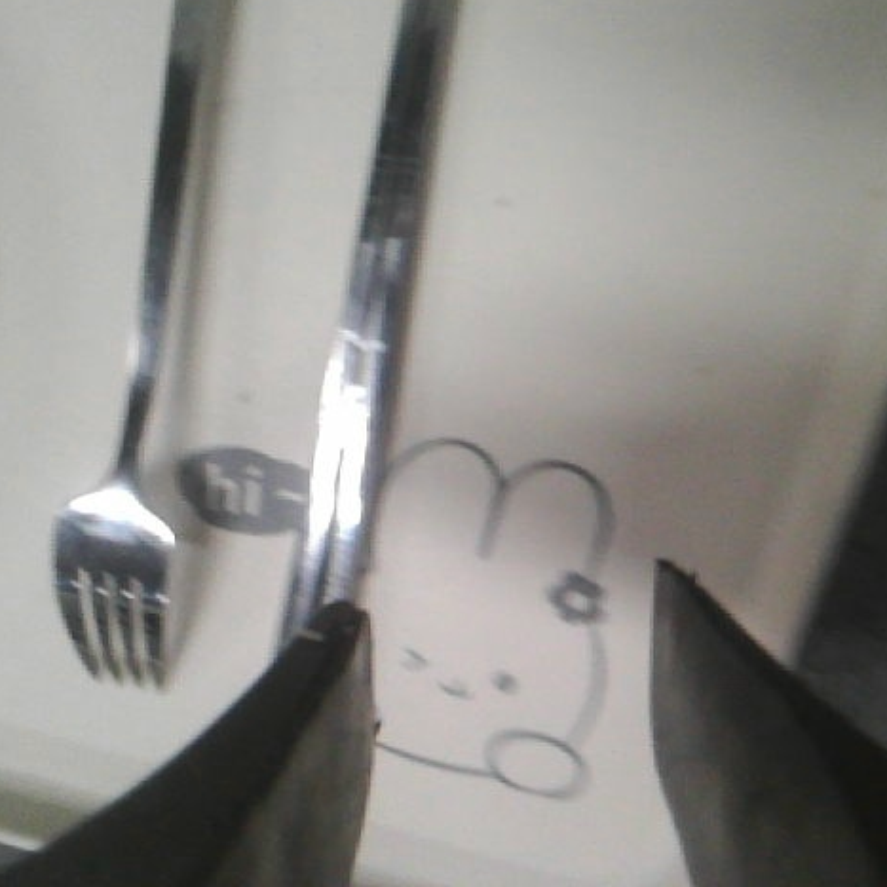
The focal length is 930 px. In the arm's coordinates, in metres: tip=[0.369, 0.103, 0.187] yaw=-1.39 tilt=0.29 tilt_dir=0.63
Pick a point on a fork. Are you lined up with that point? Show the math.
Fork: at (114, 546)
Where the gripper would land: (565, 535)
Gap right in the picture ~ -0.086 m
Gap up in the picture ~ 0.001 m
Picture right, in the arm's axes = (cos(yaw), sin(yaw)) = (cos(-1.39), sin(-1.39)) = (0.180, -0.984)
Picture up, in the arm's axes = (-sin(yaw), cos(yaw)) = (0.984, 0.180)
Move = gap right * picture right + gap up * picture up = -0.086 * (0.180, -0.984) + 0.001 * (0.984, 0.180) = (-0.014, 0.085) m
New position = tip + move = (0.369, 0.103) + (-0.014, 0.085) = (0.355, 0.188) m
Length of the move = sqrt((-0.014)**2 + 0.085**2) = 0.086 m
Lined up (within 0.02 m)? 0.086 >= 0.02, so no
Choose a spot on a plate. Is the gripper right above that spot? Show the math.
Plate: at (705, 183)
Where the gripper would land: (565, 535)
Gap right in the picture ~ 0.027 m
Gap up in the picture ~ 0.066 m
Picture right, in the arm's axes = (cos(yaw), sin(yaw)) = (cos(-1.39), sin(-1.39)) = (0.180, -0.984)
Picture up, in the arm's axes = (-sin(yaw), cos(yaw)) = (0.984, 0.180)
Move = gap right * picture right + gap up * picture up = 0.027 * (0.180, -0.984) + 0.066 * (0.984, 0.180) = (0.070, -0.015) m
New position = tip + move = (0.369, 0.103) + (0.070, -0.015) = (0.439, 0.088) m
Length of the move = sqrt(0.070**2 + (-0.015)**2) = 0.072 m
Lined up (within 0.02 m)? 0.072 >= 0.02, so no
